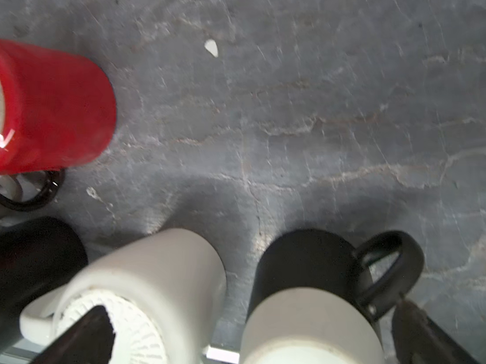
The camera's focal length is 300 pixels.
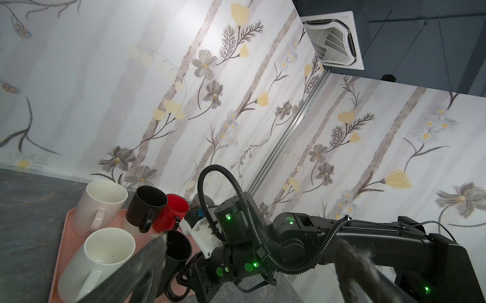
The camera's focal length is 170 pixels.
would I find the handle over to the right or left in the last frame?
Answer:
left
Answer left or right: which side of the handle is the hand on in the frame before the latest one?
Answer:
left
